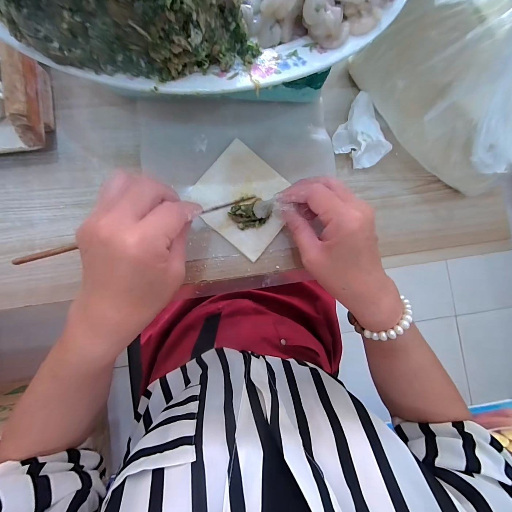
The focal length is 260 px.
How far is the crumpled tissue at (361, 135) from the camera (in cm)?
28.6
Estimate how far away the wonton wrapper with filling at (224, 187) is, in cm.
27.4
